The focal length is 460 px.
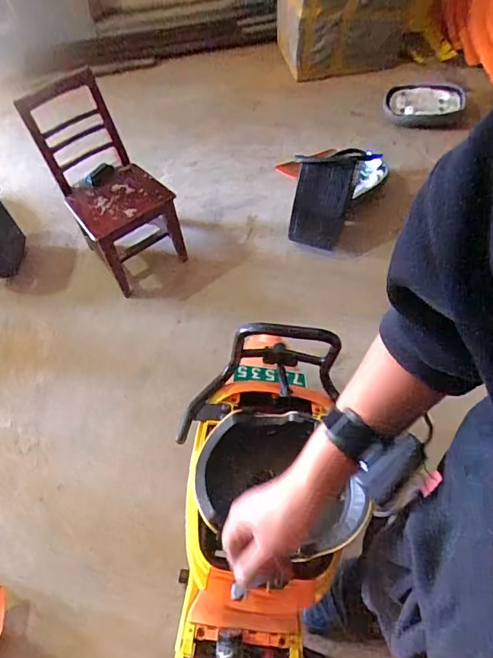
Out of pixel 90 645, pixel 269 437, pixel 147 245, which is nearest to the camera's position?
pixel 269 437

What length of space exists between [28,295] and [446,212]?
5.846 ft

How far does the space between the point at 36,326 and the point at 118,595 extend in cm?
91.4

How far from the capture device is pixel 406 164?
238.9cm

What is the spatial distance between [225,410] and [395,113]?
2.110m

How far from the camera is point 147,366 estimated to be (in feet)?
4.883

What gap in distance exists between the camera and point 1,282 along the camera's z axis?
1.839 metres

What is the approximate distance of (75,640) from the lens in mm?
1151

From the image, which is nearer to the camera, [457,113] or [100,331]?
[100,331]

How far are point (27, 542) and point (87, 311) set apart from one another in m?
0.716

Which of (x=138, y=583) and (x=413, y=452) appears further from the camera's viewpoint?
(x=138, y=583)

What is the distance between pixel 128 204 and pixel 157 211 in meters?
0.150

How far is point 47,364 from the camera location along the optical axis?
5.014 feet

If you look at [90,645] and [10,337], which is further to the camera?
[10,337]

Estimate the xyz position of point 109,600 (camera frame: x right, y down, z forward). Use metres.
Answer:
(-0.362, 0.714, 1.208)

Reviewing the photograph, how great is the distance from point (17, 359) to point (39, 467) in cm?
39.2

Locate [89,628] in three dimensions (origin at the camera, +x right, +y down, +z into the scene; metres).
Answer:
(-0.399, 0.759, 1.164)

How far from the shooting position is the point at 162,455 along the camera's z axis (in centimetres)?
138.7

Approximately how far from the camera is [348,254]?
192.9 cm

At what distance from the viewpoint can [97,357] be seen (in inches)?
62.17

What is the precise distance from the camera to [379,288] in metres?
1.861

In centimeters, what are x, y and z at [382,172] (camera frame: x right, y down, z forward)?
(61.3, -70.6, 207.0)

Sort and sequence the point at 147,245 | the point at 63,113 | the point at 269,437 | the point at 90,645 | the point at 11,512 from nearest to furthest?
1. the point at 269,437
2. the point at 90,645
3. the point at 11,512
4. the point at 63,113
5. the point at 147,245
